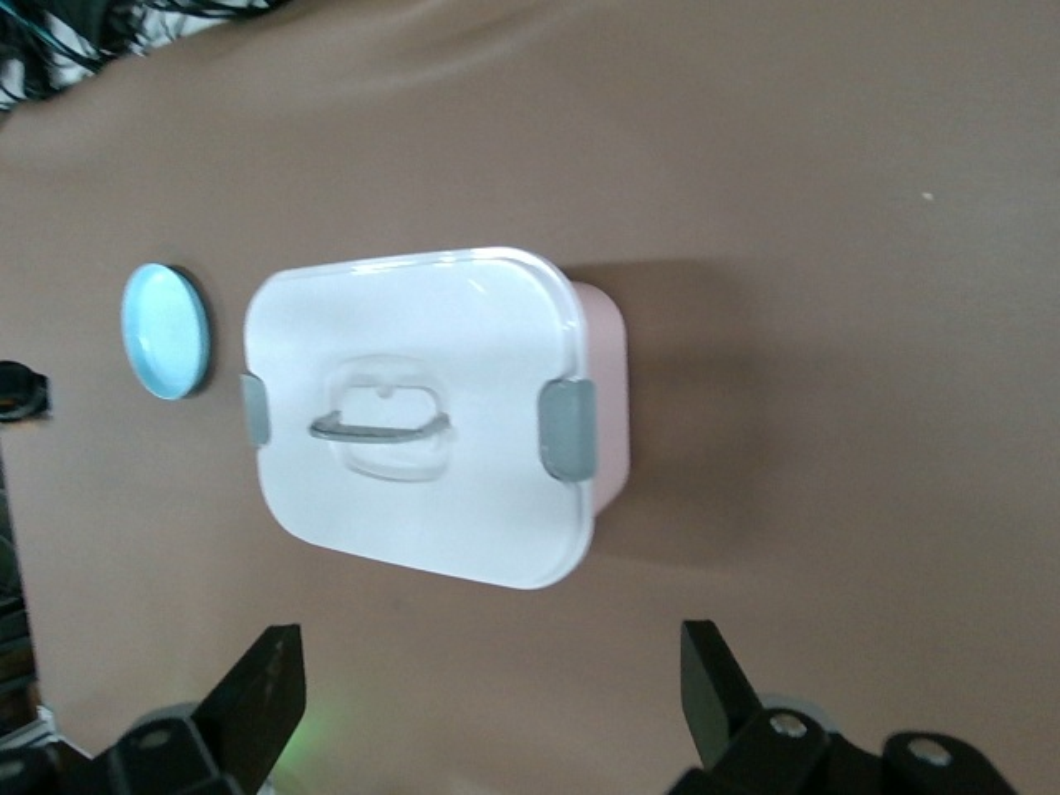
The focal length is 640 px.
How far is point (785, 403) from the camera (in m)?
0.485
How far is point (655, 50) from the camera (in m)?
0.497
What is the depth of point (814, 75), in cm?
44.4
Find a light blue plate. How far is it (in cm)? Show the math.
Pixel: (163, 313)
Edges: (165, 267), (165, 398)
Span in the image = 398 - 267 = 131 px
Physical span ~ 18.2 cm
Distance = focal length * physical span / span in the image = 640 * 18.2 / 131 = 88.9 cm
